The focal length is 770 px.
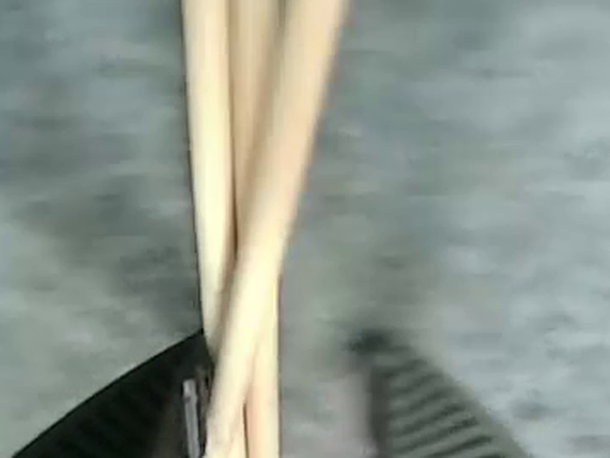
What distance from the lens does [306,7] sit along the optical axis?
0.276 ft

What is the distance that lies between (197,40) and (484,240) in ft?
0.149

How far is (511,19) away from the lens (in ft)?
0.284

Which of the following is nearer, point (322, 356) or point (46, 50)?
point (46, 50)

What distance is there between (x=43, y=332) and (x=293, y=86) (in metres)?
0.063

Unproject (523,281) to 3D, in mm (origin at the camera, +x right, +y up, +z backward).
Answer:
(29, -7, -107)

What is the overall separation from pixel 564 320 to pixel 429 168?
31 mm

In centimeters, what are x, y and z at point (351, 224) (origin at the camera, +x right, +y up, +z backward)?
(0.6, 0.1, -10.5)

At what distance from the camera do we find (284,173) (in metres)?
0.097

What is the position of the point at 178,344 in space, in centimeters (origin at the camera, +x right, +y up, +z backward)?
(-2.0, -1.8, -11.8)

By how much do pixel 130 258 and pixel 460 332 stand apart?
0.161ft

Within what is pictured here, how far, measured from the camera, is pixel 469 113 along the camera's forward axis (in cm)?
9.3

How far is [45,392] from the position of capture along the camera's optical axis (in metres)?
0.133

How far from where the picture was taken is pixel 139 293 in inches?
4.58

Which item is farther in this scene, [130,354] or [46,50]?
[130,354]

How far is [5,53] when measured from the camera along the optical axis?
0.311ft

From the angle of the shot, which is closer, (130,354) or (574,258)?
(574,258)

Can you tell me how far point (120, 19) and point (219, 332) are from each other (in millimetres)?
49

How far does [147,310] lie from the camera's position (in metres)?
0.118

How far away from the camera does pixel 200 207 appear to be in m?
0.104

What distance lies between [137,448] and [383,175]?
0.048 metres
